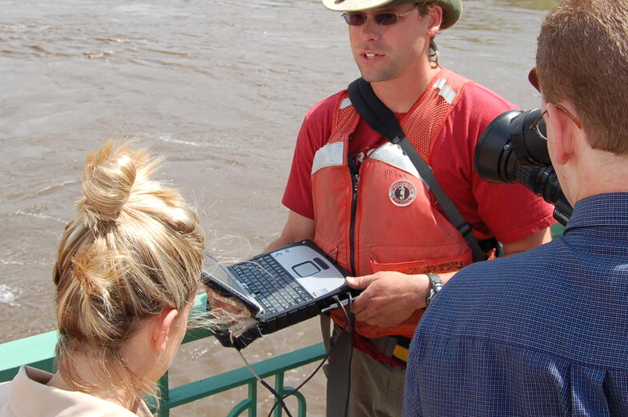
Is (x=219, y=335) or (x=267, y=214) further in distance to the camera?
(x=267, y=214)

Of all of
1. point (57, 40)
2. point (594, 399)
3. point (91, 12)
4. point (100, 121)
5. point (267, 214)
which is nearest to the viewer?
point (594, 399)

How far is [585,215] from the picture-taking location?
1170 millimetres

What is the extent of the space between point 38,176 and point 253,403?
27.5ft

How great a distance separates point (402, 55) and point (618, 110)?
4.30ft

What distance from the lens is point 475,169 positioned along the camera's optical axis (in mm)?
2147

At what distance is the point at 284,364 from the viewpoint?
2.11 meters

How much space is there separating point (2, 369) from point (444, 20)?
1.70 m

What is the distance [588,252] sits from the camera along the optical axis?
1.14 meters

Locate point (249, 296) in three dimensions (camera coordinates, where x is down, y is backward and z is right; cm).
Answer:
(21, -196, -15)

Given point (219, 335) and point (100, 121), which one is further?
point (100, 121)

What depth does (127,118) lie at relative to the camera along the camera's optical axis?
12.0 meters

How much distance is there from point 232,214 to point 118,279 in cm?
779

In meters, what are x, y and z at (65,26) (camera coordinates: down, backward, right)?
(-3.98, -17.93, -5.43)

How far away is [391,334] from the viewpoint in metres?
2.28

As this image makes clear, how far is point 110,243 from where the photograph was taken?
1344 millimetres

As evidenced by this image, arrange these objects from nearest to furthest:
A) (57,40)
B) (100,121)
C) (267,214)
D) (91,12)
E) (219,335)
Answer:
(219,335)
(267,214)
(100,121)
(57,40)
(91,12)

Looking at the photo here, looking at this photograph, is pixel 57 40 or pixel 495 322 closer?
pixel 495 322

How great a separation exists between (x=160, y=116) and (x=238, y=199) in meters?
3.33

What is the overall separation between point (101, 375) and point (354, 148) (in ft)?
3.92

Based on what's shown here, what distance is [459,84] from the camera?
2.32 metres

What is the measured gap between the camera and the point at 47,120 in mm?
11750

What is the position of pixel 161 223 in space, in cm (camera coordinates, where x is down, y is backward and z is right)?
(3, -140, -26)
